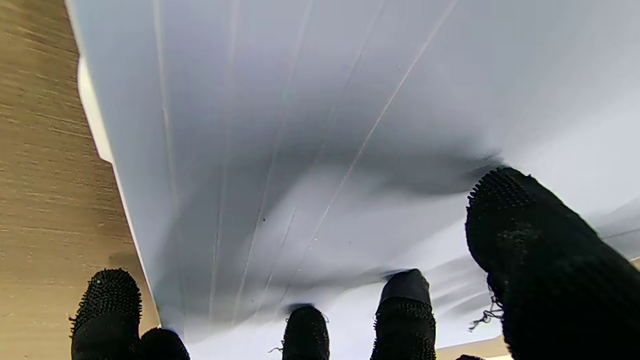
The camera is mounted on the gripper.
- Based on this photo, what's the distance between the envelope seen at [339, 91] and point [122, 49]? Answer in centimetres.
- ~4.0 centimeters
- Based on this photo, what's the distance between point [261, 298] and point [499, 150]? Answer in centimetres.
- ~9.6 centimeters
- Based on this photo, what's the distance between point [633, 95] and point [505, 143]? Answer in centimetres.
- ~3.2 centimeters
